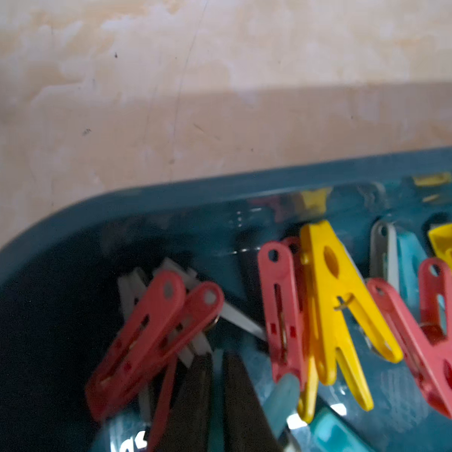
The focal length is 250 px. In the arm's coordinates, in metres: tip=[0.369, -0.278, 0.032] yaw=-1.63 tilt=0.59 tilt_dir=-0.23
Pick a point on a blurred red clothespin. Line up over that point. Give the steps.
Blurred red clothespin: at (154, 344)
Going straight down, the gripper lands at: (215, 366)
Offset right in the image ≈ -0.022 m
Offset up in the image ≈ 0.012 m
Image right, in the arm's axes = (cos(yaw), sin(yaw)) = (cos(-1.63), sin(-1.63)) = (-0.059, -0.998)
Image up, in the arm's axes = (-sin(yaw), cos(yaw)) = (0.998, -0.059)
Move = offset right * image right + offset up * image up = -0.022 * (-0.059, -0.998) + 0.012 * (0.998, -0.059) = (0.013, 0.021) m
Target = tip + move = (0.369, -0.278) + (0.013, 0.021) = (0.382, -0.257) m
Length of the move = sqrt(0.013^2 + 0.021^2) = 0.025 m
Lined up before moving (within 0.02 m)? 0.025 >= 0.02, so no
